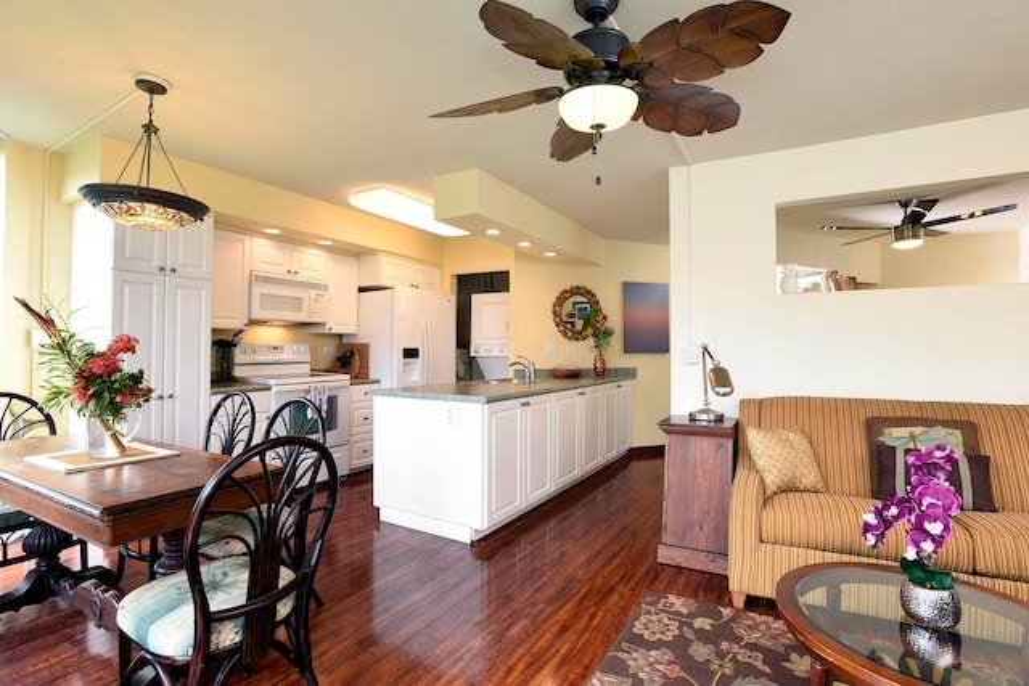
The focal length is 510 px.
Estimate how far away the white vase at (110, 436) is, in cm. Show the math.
Edge pixels: (85, 427), (140, 427)
Real span: about 22.5 cm
Apparent span = 140 - 85 = 55 px
Depth = focal length * real span / apparent span = 510 * 22.5 / 55 = 208.6 cm
